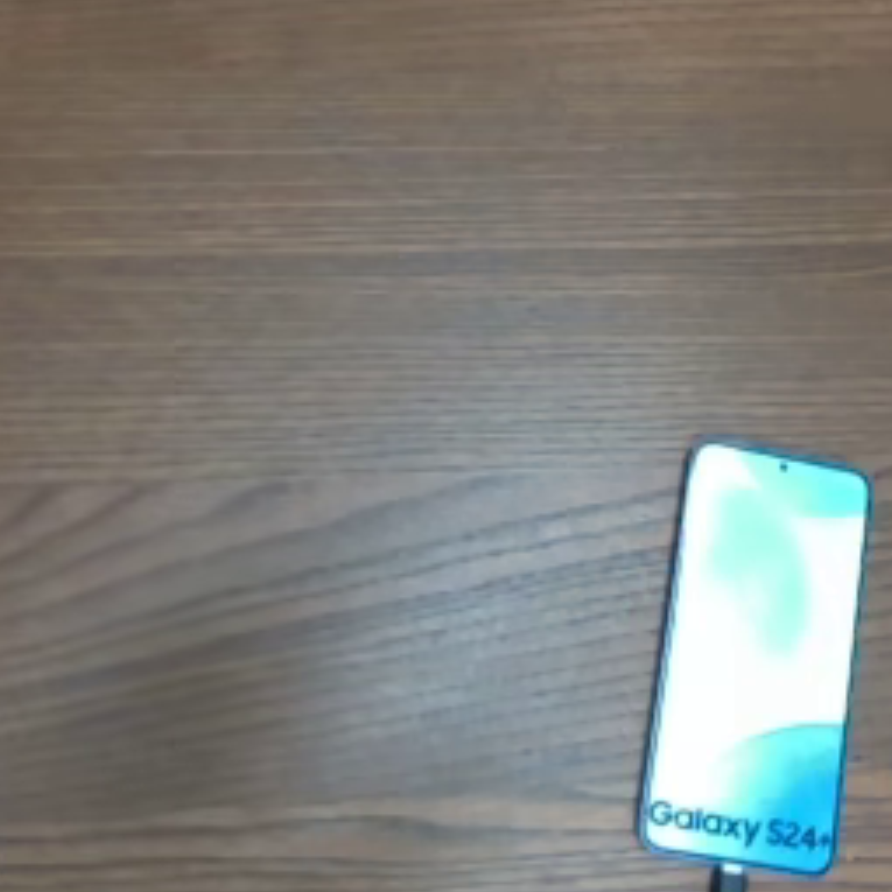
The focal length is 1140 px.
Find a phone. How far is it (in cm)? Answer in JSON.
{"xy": [771, 547], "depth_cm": 44.5}
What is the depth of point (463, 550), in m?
0.436
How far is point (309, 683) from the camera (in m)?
0.417
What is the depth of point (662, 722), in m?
0.426
